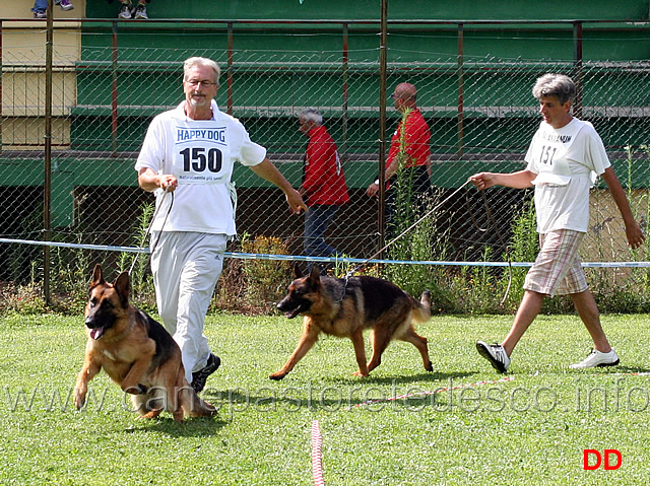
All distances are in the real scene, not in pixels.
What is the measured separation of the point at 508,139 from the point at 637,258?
411 centimetres

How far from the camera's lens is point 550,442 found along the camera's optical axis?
375 inches

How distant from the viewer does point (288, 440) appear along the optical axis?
979cm

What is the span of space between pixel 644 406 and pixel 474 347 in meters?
5.61

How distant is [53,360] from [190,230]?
3997 millimetres

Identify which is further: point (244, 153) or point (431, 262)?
point (431, 262)

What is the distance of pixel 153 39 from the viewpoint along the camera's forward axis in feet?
95.1

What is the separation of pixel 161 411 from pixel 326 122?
586 inches

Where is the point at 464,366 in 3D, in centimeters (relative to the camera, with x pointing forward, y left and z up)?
(1465, -110, -97)

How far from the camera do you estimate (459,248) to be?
2352 cm

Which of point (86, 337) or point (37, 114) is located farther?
point (37, 114)

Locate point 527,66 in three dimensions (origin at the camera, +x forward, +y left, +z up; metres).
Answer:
(25.91, -2.82, 2.46)

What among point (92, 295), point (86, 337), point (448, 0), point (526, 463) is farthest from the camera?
point (448, 0)

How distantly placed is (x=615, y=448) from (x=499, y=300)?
12370 millimetres

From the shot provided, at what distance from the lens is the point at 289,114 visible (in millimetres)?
26375

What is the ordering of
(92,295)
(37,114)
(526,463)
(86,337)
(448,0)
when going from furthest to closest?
1. (448,0)
2. (37,114)
3. (86,337)
4. (92,295)
5. (526,463)

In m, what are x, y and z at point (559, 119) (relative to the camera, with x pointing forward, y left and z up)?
(13.67, -1.72, 0.91)

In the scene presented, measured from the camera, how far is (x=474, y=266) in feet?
71.3

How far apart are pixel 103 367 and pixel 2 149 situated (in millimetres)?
15128

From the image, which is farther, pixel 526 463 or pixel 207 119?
pixel 207 119

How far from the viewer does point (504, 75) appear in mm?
26594

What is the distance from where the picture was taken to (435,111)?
26312 mm

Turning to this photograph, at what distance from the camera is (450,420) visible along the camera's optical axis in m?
10.5
